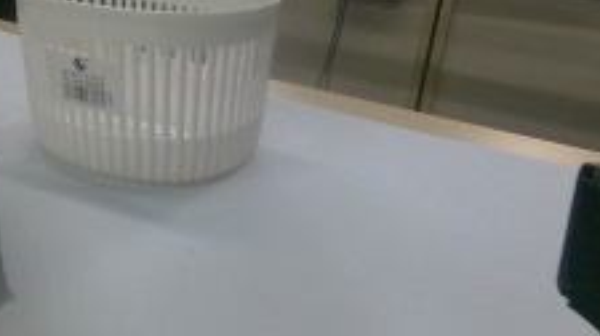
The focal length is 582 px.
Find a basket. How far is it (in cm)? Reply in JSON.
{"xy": [148, 70], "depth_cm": 29.7}
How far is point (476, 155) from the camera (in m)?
0.395
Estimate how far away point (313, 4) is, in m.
1.521
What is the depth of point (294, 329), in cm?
23.2
